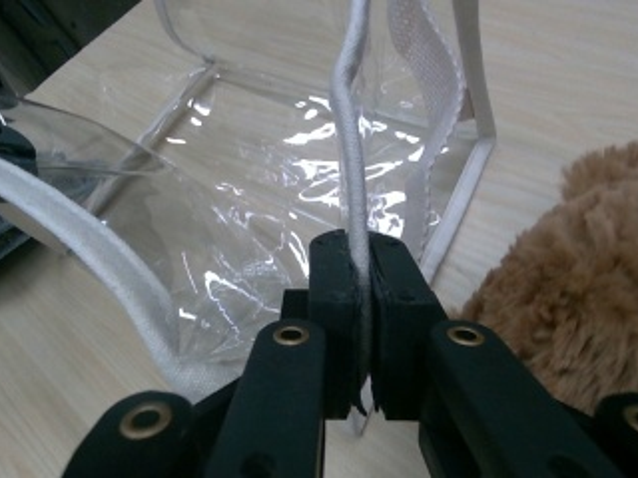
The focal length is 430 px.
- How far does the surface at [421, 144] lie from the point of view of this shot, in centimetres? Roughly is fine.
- approx. 29 cm
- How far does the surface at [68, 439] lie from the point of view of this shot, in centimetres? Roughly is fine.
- approx. 24 cm
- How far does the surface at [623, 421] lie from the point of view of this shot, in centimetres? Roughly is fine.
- approx. 6 cm
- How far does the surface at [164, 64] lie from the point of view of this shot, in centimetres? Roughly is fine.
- approx. 41 cm
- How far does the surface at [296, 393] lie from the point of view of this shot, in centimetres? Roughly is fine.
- approx. 6 cm
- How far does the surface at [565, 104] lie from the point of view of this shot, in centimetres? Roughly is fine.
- approx. 29 cm
